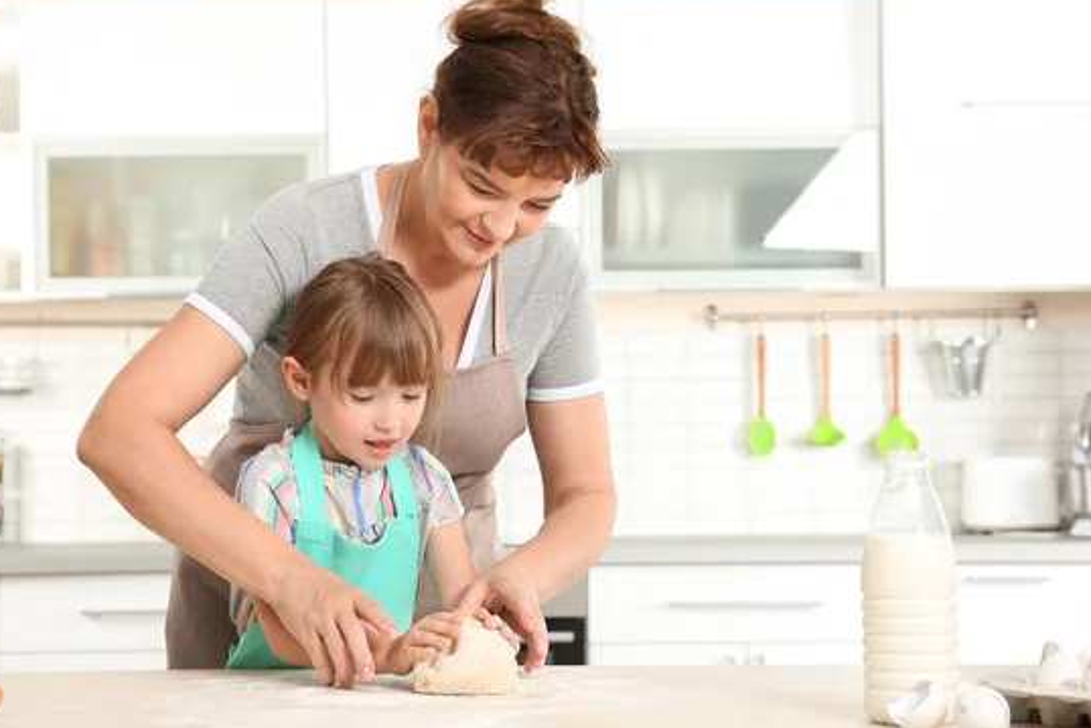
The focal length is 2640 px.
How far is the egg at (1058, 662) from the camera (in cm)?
317.1
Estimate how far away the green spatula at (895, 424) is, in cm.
686.9
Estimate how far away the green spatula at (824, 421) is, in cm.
690.7
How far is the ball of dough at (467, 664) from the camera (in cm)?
351.5
